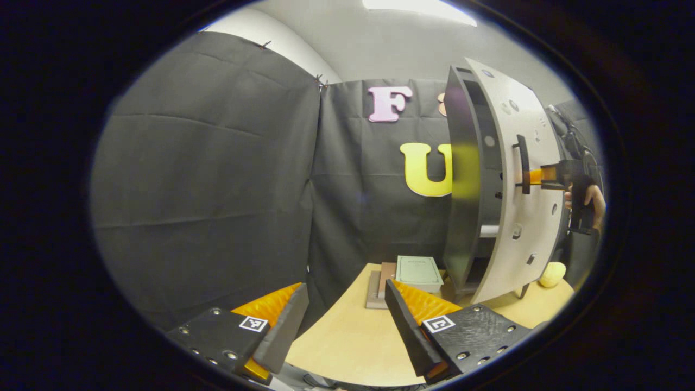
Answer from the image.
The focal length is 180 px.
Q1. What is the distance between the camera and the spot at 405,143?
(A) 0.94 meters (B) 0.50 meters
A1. A

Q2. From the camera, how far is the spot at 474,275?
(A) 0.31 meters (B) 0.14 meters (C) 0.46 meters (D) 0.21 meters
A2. C

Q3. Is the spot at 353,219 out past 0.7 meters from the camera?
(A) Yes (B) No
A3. A

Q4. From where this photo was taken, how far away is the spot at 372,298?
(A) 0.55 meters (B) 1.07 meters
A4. A

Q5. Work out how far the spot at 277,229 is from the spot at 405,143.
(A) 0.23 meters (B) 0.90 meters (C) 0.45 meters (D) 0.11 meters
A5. B

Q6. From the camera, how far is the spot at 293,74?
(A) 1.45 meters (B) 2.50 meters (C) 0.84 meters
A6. C

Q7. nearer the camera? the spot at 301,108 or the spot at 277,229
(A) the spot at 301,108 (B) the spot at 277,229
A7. B

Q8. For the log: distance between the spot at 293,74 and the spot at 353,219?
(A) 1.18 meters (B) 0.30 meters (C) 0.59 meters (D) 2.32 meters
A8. A

